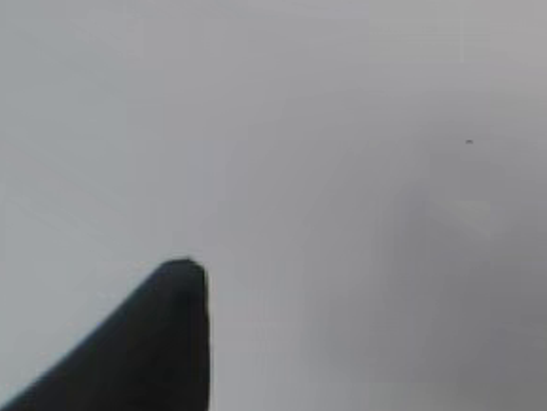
In this image, is pixel (222,347) over 800 mm away from the camera? Answer yes or no.

No

Does pixel (176,290) appear closer to the camera than pixel (491,226) in this picture? Answer yes or no.

Yes

Is pixel (112,203) nearer the camera than pixel (165,370) is? Answer yes or no.

No

